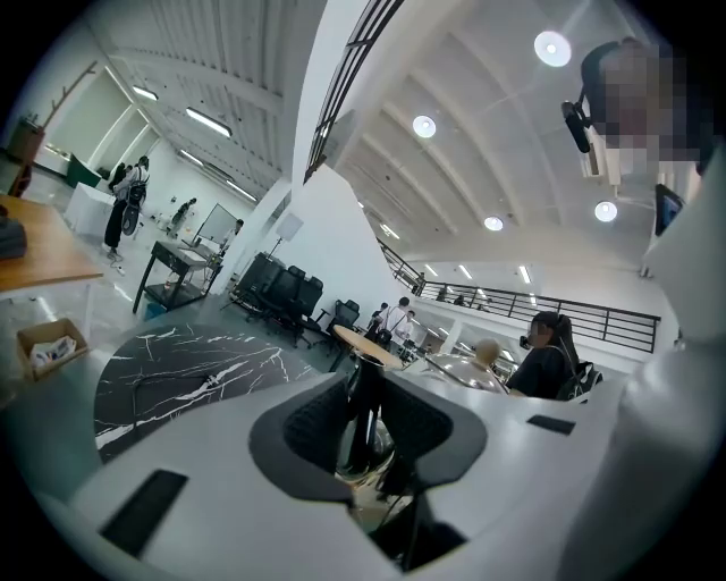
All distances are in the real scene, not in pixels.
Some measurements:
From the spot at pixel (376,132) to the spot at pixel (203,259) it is 6.01m.
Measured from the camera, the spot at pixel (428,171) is 4.92m away.
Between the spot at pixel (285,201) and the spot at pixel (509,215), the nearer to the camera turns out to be the spot at pixel (285,201).
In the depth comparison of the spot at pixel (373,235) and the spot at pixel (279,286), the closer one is the spot at pixel (279,286).
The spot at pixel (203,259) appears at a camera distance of 1.80m.
